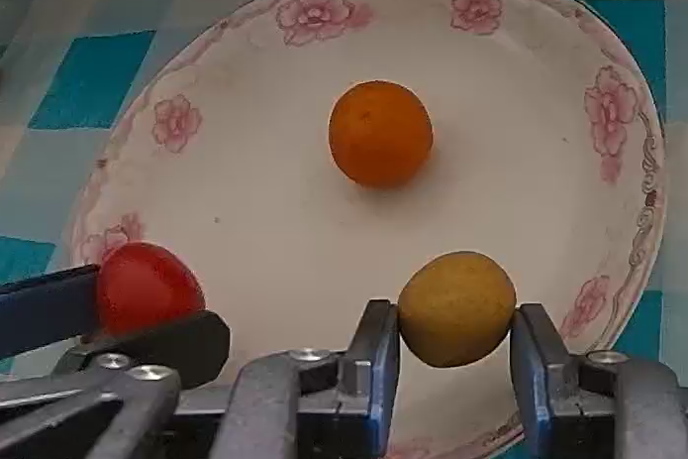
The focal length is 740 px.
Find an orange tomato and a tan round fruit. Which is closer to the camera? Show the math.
Orange tomato: at (379, 126), depth ≈ 21.7 cm
Tan round fruit: at (455, 304), depth ≈ 13.5 cm
Depths: 13.5 < 21.7
Closer: tan round fruit
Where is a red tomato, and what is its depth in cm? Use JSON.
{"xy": [143, 286], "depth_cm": 17.8}
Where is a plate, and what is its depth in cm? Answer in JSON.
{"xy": [543, 171], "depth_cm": 21.6}
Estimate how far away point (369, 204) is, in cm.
22.9
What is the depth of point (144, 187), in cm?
23.7
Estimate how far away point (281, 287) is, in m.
0.219
